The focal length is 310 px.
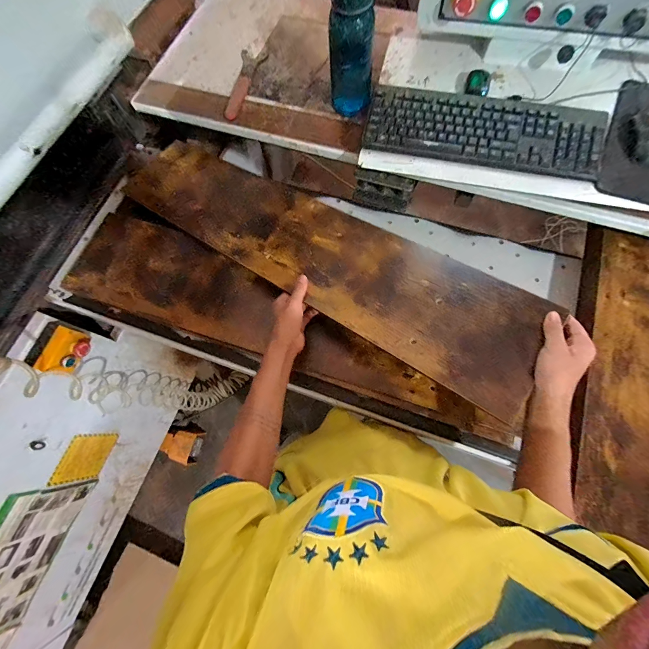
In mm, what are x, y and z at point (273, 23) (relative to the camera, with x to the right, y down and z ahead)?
(-132, -772, 784)

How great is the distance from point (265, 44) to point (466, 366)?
891 mm

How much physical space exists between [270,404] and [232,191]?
1.716 ft

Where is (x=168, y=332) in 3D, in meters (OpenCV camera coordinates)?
(-0.346, 0.018, 0.678)

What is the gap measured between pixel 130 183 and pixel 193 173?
17.6 centimetres

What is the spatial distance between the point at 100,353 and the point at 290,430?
780mm

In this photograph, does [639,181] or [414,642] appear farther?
[639,181]

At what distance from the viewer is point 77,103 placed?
534 mm

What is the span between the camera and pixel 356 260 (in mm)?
584

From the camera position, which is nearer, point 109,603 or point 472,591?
point 472,591

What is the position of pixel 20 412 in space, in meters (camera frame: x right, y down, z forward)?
(-0.738, 0.213, 0.742)

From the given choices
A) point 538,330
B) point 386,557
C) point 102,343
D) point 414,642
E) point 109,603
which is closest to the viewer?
point 414,642

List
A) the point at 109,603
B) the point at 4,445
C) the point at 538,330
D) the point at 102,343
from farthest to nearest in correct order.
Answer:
1. the point at 109,603
2. the point at 102,343
3. the point at 4,445
4. the point at 538,330

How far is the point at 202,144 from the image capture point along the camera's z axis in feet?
3.76

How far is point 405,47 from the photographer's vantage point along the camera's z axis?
0.63 m

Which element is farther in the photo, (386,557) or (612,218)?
(612,218)

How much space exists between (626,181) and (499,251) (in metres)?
0.22

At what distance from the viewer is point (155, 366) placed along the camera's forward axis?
1160 millimetres

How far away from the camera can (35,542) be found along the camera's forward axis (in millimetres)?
876

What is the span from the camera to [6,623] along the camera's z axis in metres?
0.85

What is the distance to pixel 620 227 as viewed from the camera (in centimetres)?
60.2

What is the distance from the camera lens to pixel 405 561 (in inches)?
7.14

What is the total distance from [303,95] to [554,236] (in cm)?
151.6
